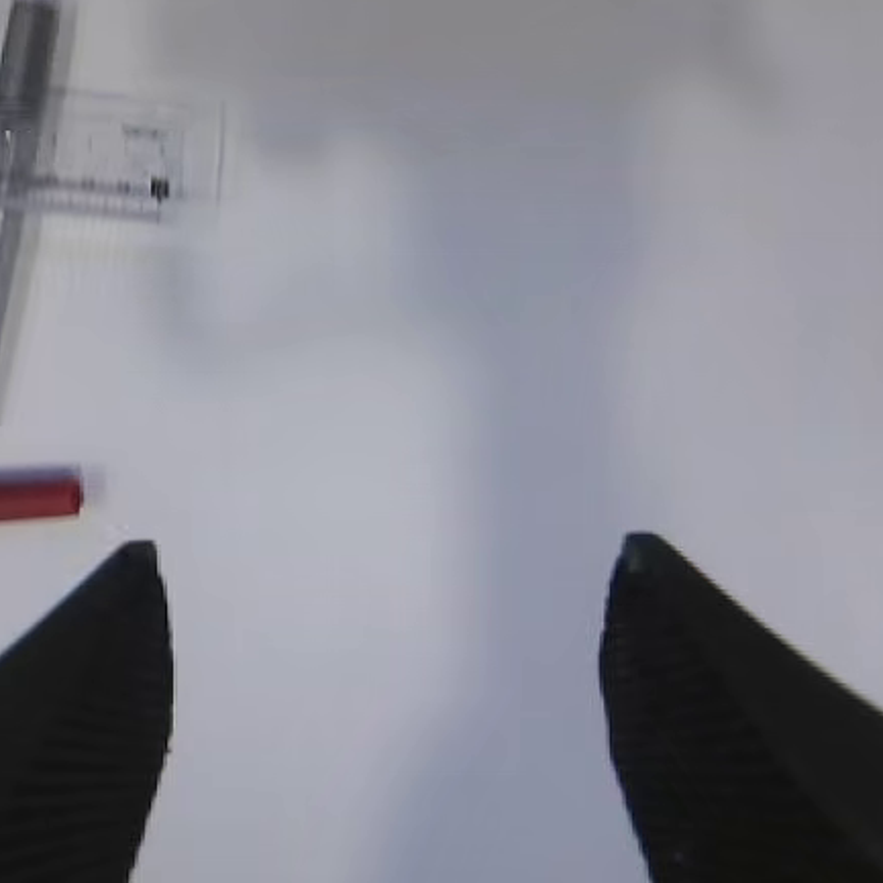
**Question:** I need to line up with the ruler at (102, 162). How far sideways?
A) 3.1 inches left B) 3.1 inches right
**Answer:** A) 3.1 inches left

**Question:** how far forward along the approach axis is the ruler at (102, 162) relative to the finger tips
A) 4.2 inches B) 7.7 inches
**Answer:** B) 7.7 inches

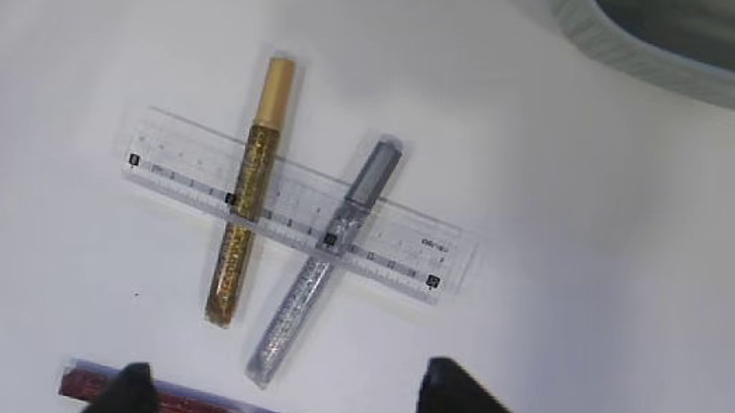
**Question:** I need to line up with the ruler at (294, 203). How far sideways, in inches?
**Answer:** 0.4 inches right.

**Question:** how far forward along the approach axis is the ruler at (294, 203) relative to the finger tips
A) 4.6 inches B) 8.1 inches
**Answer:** B) 8.1 inches

